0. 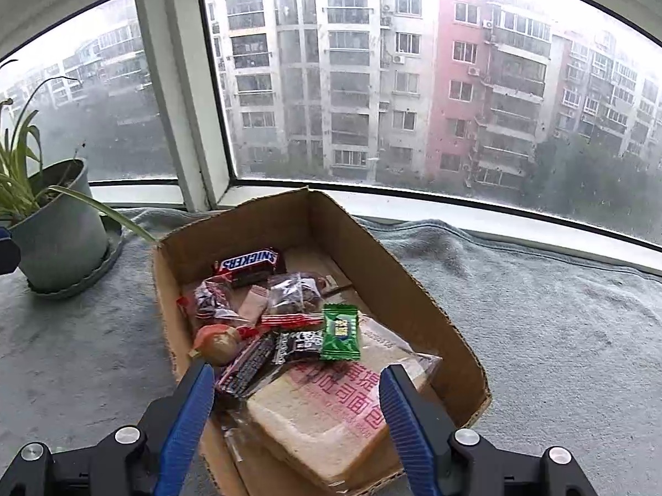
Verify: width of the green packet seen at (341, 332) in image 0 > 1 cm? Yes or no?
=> yes
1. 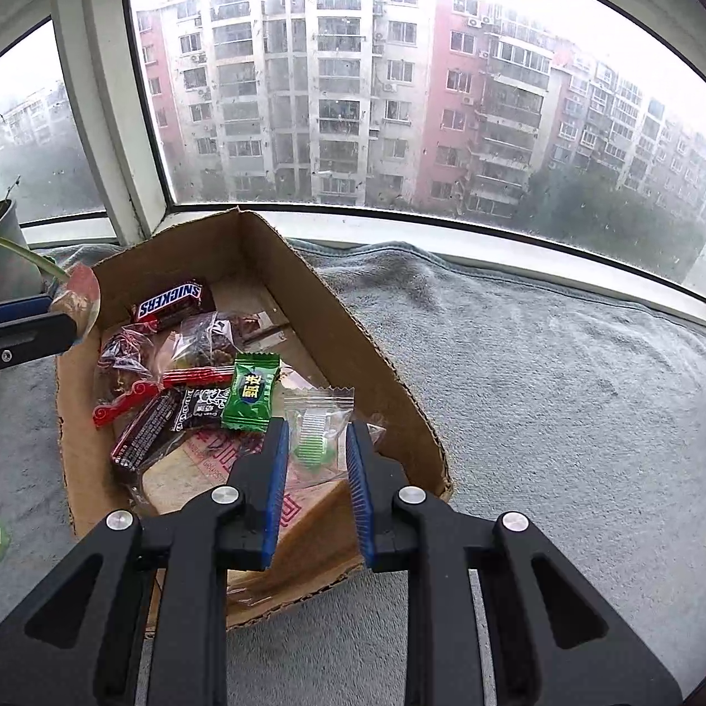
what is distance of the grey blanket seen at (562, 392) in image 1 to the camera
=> 22.0 cm
